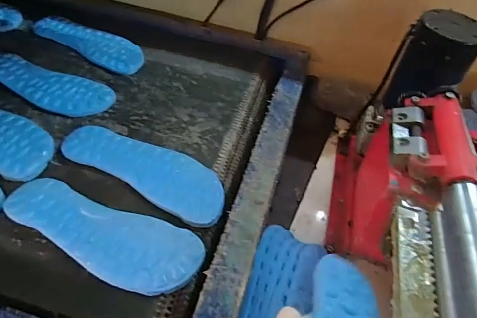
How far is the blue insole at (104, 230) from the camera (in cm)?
40.7
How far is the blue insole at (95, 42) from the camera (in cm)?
66.5
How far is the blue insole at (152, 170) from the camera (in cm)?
48.0
